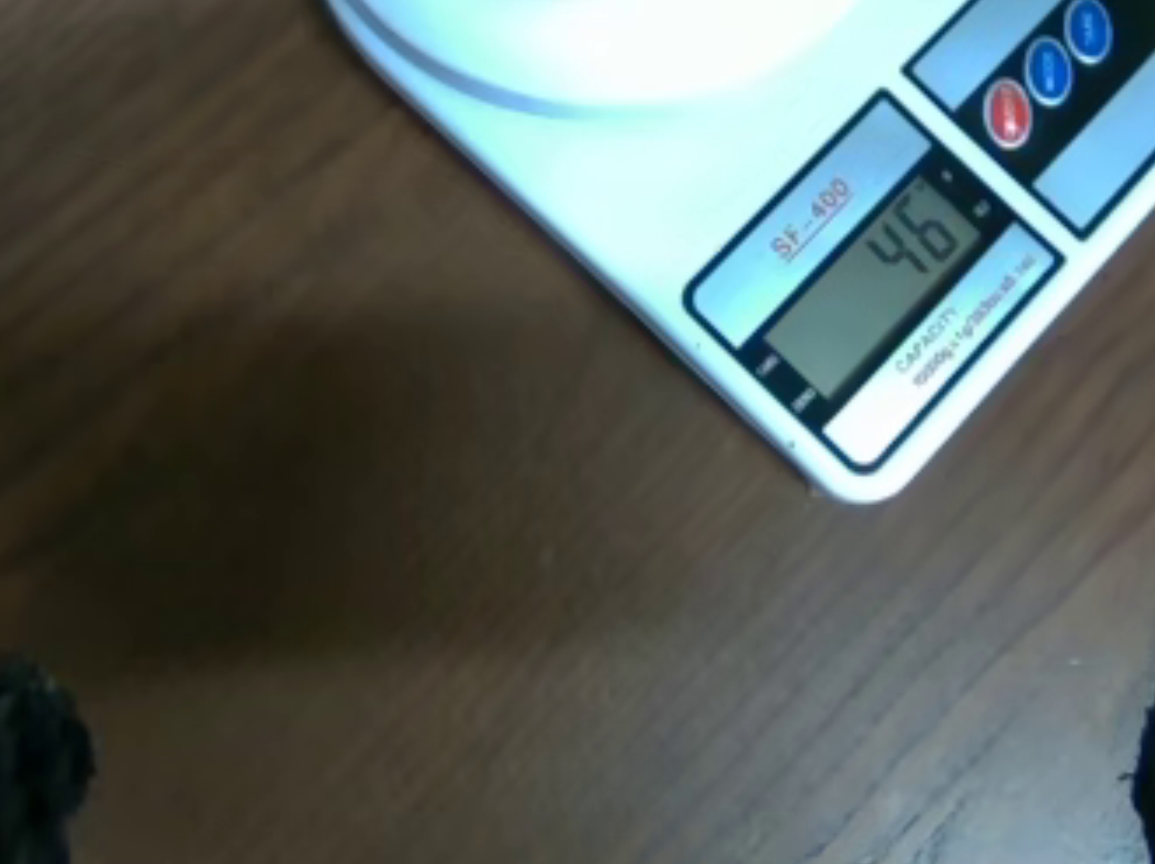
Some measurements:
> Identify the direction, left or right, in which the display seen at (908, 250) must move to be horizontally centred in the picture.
Left.
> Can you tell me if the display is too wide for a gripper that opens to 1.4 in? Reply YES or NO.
NO.
